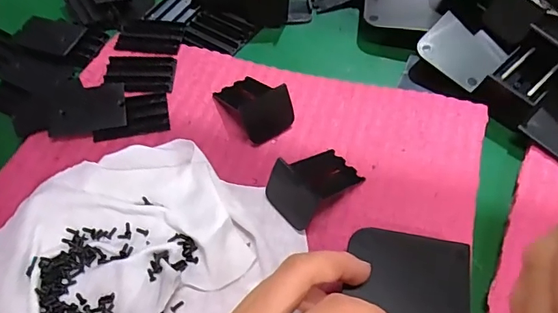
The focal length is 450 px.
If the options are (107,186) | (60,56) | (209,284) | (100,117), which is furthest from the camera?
(60,56)

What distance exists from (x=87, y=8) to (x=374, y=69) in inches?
10.01

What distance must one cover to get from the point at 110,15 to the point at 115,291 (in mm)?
249

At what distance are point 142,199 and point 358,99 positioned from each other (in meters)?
0.173

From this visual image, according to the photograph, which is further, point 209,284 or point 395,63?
point 395,63

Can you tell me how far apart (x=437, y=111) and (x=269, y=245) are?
160 millimetres

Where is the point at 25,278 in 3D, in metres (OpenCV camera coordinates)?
(-0.147, 0.071, 0.263)

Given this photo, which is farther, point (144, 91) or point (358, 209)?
point (144, 91)

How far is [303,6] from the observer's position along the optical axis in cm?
41.6

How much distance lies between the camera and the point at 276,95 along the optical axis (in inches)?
12.52

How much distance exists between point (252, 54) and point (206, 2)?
0.257ft

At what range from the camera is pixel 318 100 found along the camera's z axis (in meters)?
0.349

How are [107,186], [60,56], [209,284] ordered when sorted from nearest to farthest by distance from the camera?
[209,284] < [107,186] < [60,56]

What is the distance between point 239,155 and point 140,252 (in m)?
0.095

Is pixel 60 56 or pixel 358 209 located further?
pixel 60 56

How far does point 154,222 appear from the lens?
11.38 inches

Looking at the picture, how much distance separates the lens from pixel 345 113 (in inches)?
13.45

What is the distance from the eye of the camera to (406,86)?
13.86 inches

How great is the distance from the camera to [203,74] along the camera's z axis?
36.3cm

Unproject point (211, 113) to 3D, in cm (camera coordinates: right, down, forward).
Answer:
(-5.1, -3.2, 34.2)

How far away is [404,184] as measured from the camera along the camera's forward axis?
1.004ft

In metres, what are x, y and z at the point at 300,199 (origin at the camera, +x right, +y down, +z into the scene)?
(0.013, 0.026, 0.281)

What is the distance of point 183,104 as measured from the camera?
13.61 inches
